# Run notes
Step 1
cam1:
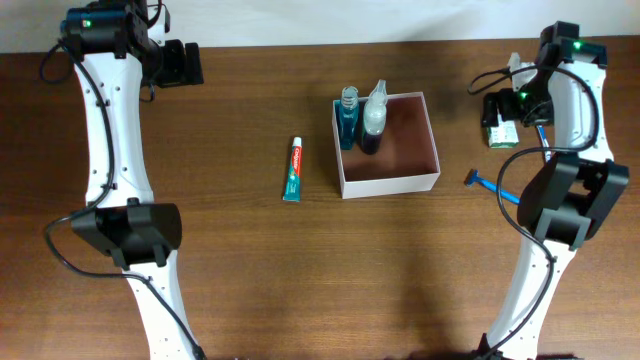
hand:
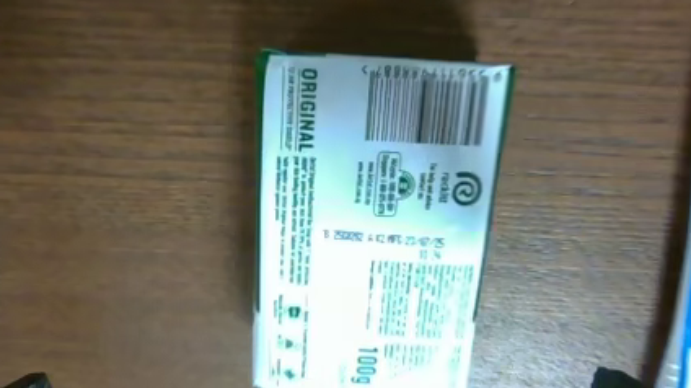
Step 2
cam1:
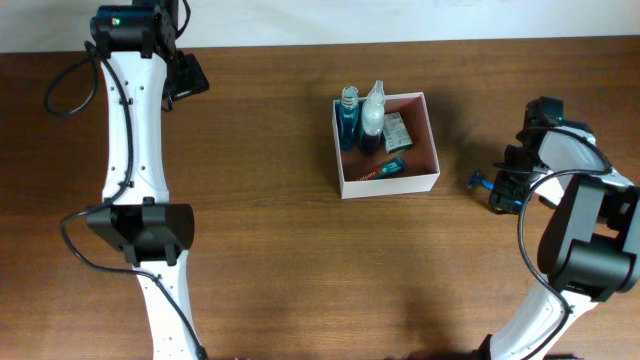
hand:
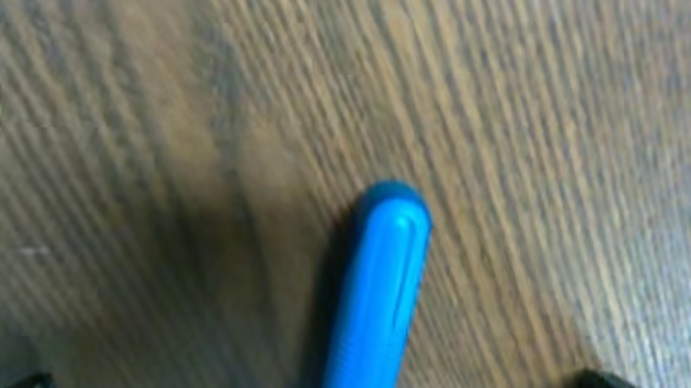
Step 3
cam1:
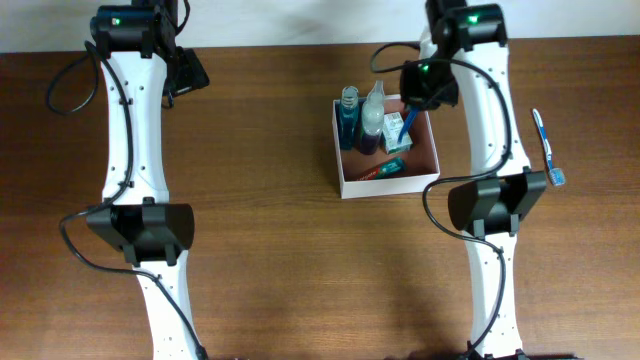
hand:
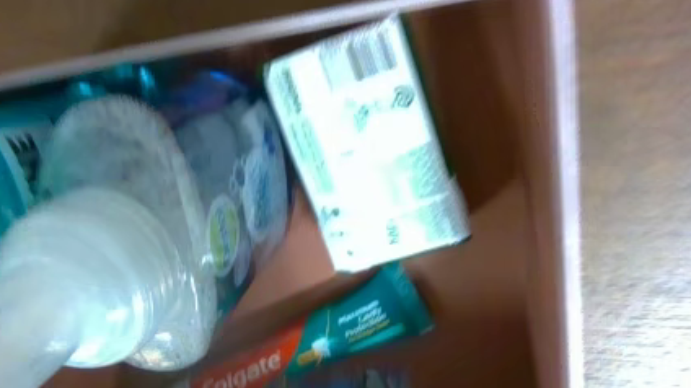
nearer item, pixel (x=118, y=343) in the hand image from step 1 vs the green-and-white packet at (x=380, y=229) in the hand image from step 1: green-and-white packet at (x=380, y=229) in the hand image from step 1
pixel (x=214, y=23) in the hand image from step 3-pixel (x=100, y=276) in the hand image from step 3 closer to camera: pixel (x=100, y=276) in the hand image from step 3
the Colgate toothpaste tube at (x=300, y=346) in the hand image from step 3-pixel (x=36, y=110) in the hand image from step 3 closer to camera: pixel (x=36, y=110) in the hand image from step 3
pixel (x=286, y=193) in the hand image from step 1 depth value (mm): 122
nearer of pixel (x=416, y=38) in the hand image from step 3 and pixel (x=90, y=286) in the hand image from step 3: pixel (x=90, y=286) in the hand image from step 3
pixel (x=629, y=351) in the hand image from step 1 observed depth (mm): 166
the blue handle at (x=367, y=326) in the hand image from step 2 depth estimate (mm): 81
